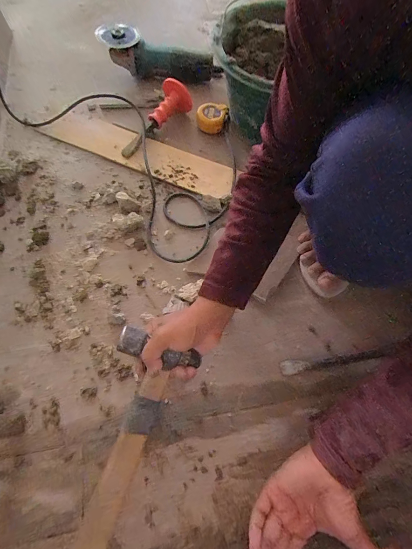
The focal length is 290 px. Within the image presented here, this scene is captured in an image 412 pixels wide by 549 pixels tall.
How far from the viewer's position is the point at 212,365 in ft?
1.46

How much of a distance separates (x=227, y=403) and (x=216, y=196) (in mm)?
364

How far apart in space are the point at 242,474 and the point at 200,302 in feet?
0.80

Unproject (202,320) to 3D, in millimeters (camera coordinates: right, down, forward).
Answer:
(-4, 58, 360)

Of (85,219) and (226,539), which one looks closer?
(226,539)

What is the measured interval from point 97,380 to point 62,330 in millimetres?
99

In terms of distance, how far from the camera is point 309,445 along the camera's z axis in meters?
0.34

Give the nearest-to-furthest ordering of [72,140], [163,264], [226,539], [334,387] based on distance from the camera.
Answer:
[226,539] → [334,387] → [163,264] → [72,140]

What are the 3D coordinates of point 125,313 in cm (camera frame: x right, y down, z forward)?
(-13.1, 6.4, 46.6)

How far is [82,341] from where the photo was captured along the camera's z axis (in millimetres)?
448

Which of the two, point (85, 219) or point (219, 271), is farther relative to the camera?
point (85, 219)

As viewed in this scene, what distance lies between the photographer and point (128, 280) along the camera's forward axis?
49.1 centimetres

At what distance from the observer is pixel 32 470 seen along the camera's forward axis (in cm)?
38.2

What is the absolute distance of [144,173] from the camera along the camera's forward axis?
0.57m

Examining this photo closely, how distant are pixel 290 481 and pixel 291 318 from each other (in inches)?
8.99

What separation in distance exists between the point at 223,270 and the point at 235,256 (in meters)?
0.02

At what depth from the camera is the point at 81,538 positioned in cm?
35.2

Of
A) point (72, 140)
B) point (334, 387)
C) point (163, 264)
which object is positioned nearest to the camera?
point (334, 387)

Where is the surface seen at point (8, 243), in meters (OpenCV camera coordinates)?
(-0.349, -0.055, 0.506)

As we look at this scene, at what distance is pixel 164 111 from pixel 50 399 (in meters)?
0.57

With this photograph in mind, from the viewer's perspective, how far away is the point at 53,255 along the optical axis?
0.50 m

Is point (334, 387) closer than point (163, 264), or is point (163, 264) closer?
point (334, 387)

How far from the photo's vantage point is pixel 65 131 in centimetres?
59.5
